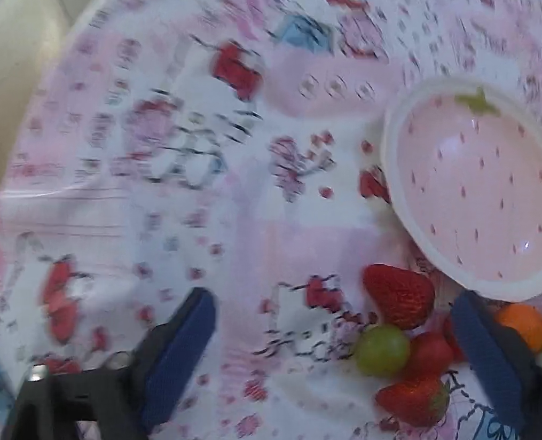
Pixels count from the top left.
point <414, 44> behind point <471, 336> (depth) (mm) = 180
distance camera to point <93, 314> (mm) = 164
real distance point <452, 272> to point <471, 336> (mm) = 113
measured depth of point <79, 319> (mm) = 161
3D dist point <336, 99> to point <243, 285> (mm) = 157
